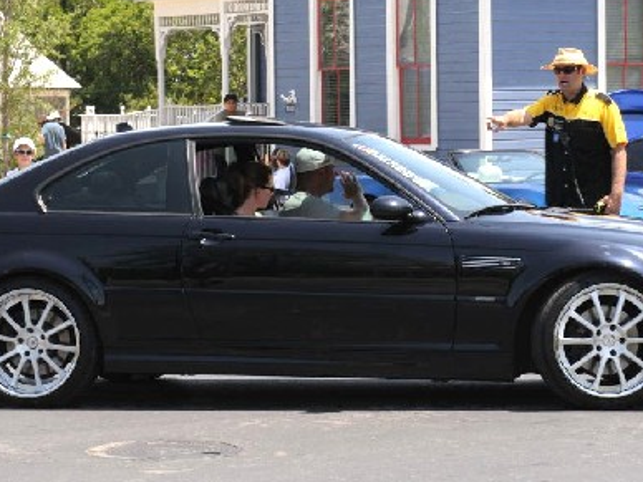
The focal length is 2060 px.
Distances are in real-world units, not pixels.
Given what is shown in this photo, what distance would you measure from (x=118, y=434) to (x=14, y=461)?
84 centimetres

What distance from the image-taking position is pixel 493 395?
10907mm

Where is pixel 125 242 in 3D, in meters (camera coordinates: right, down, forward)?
(-1.00, 0.01, 10.51)

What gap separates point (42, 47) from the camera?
158 ft

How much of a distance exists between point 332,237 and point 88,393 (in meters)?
1.87

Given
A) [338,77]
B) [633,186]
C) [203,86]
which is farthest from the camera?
[203,86]

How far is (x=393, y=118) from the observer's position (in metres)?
29.1

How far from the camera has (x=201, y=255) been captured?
10.4 m

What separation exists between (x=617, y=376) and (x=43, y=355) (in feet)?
9.57

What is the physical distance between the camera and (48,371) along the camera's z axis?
1062cm

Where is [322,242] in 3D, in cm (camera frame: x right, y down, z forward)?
(0, 1, 1031)

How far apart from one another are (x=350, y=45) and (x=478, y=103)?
288 centimetres

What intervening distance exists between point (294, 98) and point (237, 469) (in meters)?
22.6

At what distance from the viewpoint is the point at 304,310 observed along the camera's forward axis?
10.3 meters

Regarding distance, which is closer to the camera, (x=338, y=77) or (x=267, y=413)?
(x=267, y=413)

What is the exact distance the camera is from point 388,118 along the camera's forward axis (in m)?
29.1

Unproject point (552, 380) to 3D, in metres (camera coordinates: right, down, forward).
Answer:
(1.13, 0.68, 10.10)

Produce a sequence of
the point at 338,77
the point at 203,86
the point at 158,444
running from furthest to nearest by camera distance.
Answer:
1. the point at 203,86
2. the point at 338,77
3. the point at 158,444

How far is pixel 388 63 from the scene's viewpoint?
29.1 meters

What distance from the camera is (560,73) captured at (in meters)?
12.5

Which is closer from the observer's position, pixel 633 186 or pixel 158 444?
pixel 158 444

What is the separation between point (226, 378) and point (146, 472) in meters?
3.54
